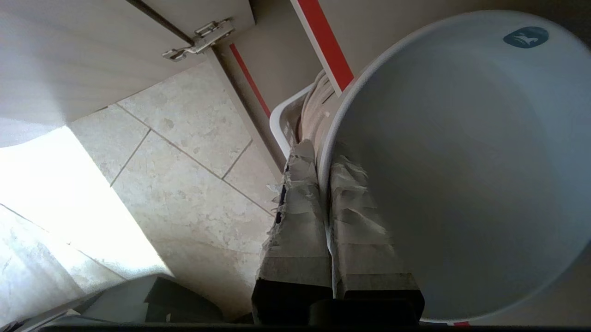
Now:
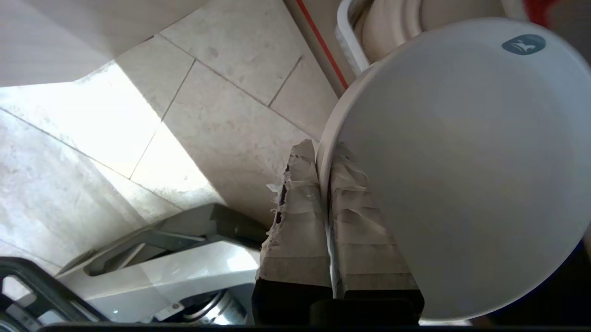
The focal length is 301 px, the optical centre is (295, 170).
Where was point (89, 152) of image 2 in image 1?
[27, 215]
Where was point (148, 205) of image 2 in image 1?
[87, 273]
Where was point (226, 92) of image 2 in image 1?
[180, 163]
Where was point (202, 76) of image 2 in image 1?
[156, 145]
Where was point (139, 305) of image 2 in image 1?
out of view
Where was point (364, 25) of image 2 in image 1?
[298, 130]
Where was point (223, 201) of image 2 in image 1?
[169, 272]
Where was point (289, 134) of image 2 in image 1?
[242, 207]
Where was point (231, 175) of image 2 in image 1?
[180, 245]
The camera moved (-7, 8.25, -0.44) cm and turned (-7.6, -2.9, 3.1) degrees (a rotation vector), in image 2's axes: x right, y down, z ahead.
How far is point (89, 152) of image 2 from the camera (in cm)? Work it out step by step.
Same point in image 1: (27, 215)
Lens distortion: small
Without the rotation = (27, 215) rotated by (7.6, 2.9, -3.1) degrees = (58, 187)
Shift in y = 187 − 152 = 35 px
Pixels from centre = 187 − 170 = 17 px
Depth = (focal length × move down − pixels from centre × move ahead) / shift = (301 × 8.25 − 17 × (-0.44)) / 35 = (2483.25 − (-7.48)) / 35 = 2490.73 / 35 = 71.2 cm
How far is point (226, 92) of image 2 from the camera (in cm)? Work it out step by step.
Same point in image 1: (180, 163)
Lens distortion: small
Without the rotation = (180, 163) rotated by (7.6, 2.9, -3.1) degrees = (195, 129)
Shift in y = 129 − 92 = 37 px
Pixels from centre = 129 − 170 = -41 px
Depth = (focal length × move down − pixels from centre × move ahead) / shift = (301 × 8.25 − (-41) × (-0.44)) / 37 = (2483.25 − 18.04) / 37 = 2465.21 / 37 = 66.6 cm
